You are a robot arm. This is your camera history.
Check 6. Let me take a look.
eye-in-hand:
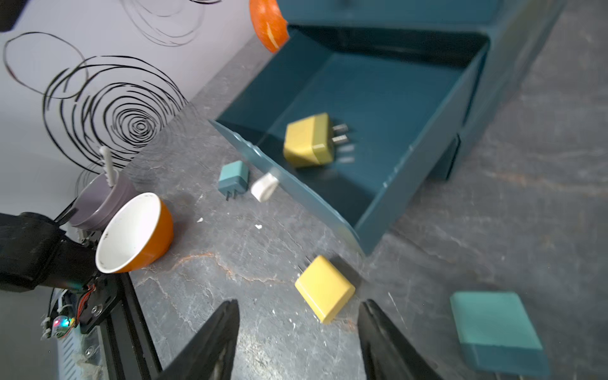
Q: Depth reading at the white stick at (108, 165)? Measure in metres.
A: Around 0.347 metres
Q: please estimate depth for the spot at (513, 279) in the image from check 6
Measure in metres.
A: Around 0.175 metres
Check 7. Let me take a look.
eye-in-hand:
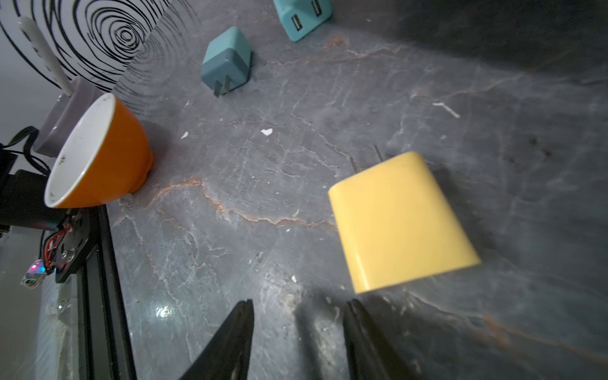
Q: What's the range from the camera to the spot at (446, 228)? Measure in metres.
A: Around 0.069 metres
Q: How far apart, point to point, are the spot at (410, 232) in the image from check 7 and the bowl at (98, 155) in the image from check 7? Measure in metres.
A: Around 0.239 metres
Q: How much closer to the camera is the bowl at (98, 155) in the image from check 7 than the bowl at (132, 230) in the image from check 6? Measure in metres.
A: 0.171 metres
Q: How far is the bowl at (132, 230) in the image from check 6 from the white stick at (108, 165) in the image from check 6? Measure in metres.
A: Around 0.106 metres
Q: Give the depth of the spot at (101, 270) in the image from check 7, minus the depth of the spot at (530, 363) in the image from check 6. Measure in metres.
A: 0.090 metres
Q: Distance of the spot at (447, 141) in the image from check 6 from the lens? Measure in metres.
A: Around 0.154 metres
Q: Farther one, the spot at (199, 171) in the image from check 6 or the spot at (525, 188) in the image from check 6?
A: The spot at (199, 171) in the image from check 6
